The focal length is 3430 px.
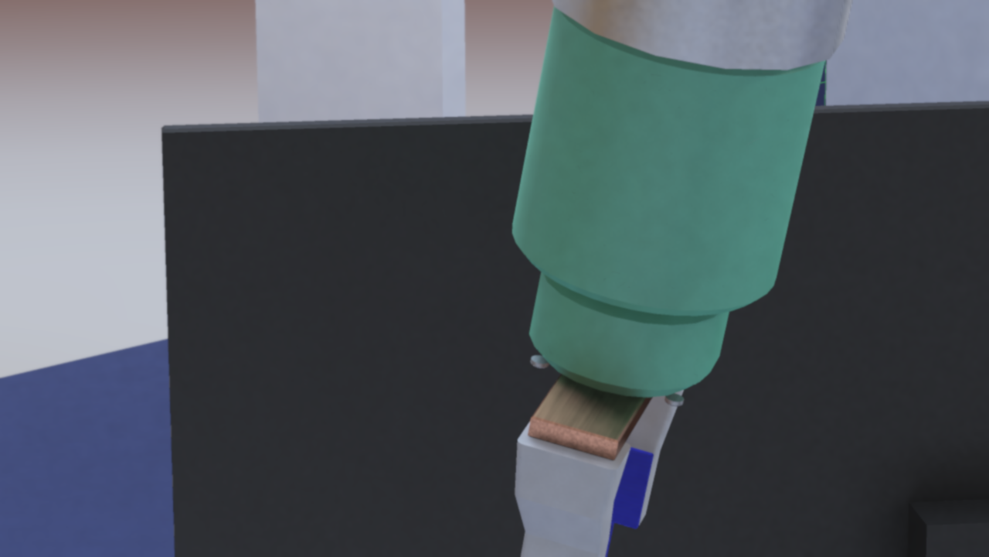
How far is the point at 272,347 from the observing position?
3.559ft

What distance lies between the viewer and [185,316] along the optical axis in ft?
3.540

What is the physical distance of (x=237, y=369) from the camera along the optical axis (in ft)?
3.560

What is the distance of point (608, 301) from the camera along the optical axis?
88.2 cm

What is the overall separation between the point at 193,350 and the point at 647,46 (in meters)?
0.280

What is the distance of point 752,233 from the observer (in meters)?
0.880

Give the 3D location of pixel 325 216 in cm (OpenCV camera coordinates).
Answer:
(-5.3, -2.0, 107.7)

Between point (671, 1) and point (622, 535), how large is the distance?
1.016 feet

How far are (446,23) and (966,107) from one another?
245.7 centimetres

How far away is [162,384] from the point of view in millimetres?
5791

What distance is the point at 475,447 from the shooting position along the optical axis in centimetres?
110.0

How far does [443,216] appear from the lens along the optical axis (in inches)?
42.57

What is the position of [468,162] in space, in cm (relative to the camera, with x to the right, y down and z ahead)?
(-0.8, -3.6, 107.8)

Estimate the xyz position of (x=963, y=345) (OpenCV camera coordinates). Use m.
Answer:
(0.152, 0.022, 1.111)

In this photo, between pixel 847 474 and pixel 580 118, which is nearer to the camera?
pixel 580 118

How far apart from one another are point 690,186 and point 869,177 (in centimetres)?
24.0

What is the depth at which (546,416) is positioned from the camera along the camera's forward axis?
88.2cm

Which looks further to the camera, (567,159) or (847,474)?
(847,474)

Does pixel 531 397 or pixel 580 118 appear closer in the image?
pixel 580 118

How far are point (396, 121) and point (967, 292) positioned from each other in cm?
19.4

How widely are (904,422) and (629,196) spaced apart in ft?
0.901
